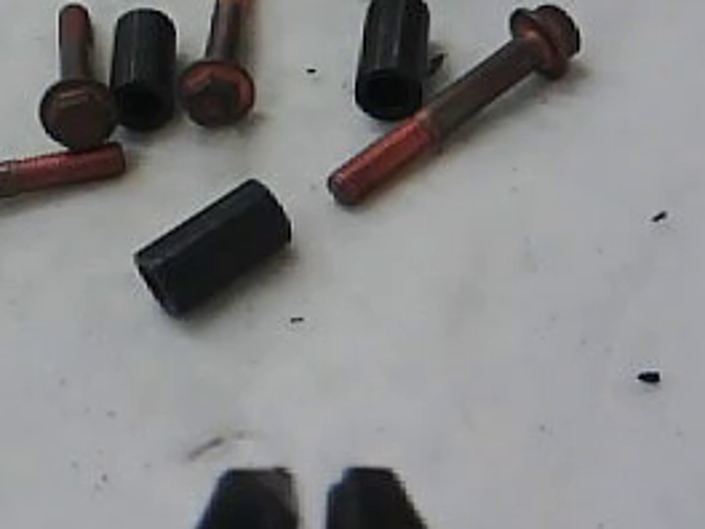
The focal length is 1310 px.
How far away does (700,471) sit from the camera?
25.5 cm

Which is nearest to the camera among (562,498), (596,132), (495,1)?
(562,498)

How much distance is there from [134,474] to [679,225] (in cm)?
13.2

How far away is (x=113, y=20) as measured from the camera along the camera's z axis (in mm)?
396

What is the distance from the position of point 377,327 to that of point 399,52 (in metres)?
0.079

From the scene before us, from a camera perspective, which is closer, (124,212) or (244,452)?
(244,452)

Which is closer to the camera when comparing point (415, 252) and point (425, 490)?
point (425, 490)

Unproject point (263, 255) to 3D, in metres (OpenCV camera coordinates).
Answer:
(-0.021, -0.002, 0.305)

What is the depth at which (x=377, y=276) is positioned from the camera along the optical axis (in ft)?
0.997

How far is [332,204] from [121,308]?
0.057m

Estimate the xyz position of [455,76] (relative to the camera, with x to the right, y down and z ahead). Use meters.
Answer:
(0.027, -0.050, 0.349)

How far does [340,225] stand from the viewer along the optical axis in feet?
1.043

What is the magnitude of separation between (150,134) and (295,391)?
4.05 inches

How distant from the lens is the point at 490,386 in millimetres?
277

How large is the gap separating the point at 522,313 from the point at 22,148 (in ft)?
0.509

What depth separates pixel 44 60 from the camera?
0.388m

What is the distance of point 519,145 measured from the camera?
0.325 m

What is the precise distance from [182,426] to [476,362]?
0.065 metres

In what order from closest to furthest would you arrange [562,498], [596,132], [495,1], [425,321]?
[562,498], [425,321], [596,132], [495,1]

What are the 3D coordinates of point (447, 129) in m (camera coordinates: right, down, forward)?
(0.024, -0.034, 0.328)

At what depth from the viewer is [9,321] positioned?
1.041ft

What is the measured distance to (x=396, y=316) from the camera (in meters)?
0.295

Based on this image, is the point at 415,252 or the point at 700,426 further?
the point at 415,252
